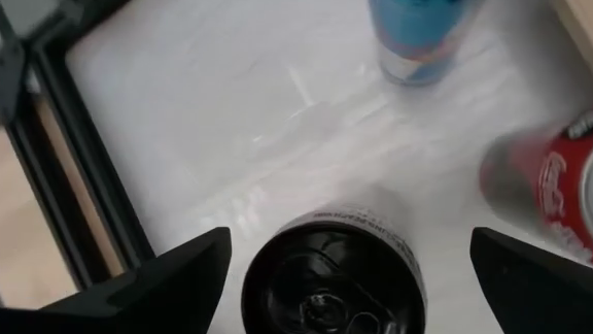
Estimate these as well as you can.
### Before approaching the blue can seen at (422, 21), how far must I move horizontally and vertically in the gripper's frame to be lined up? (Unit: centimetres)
Right: 3.1 centimetres, up: 7.0 centimetres

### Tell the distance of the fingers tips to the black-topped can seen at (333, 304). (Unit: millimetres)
21 millimetres

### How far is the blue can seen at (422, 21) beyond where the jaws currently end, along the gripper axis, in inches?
1.8 inches

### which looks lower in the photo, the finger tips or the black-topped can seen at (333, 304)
The black-topped can seen at (333, 304)

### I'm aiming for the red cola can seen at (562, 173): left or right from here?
Right

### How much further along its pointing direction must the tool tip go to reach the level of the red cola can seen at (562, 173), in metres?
0.014 metres

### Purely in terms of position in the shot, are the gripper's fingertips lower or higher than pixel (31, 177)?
Lower

